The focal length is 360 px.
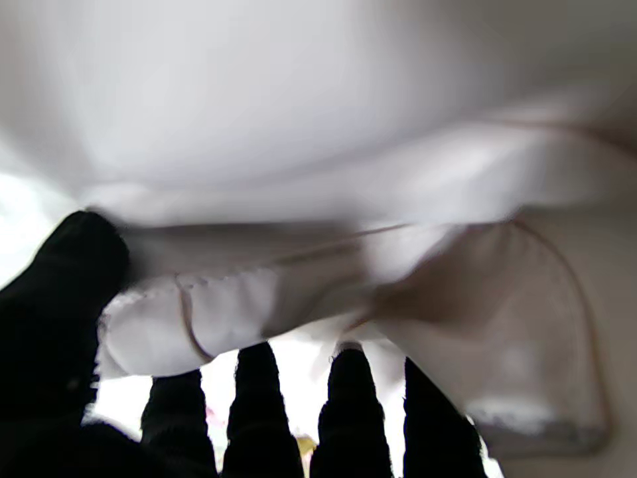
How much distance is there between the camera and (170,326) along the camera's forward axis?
102 millimetres

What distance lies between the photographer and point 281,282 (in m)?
0.104

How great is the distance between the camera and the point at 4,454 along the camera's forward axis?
4.2 cm

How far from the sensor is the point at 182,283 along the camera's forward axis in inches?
4.03
